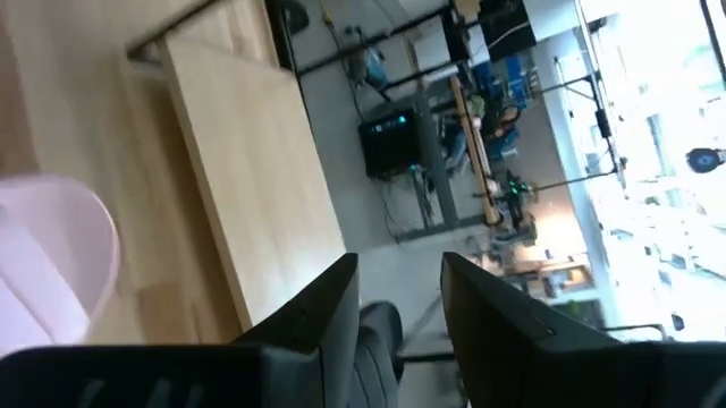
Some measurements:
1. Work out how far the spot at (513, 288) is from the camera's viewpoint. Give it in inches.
3.2 inches from the camera.
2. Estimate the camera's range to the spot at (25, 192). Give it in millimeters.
About 198 millimeters from the camera.
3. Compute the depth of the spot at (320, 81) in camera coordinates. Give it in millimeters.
Roughly 2699 millimeters.
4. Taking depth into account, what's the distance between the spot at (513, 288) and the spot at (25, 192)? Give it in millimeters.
I get 250 millimeters.
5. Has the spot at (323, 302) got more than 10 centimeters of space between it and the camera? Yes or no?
No.
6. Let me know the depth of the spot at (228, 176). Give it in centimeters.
31.9 centimeters from the camera.
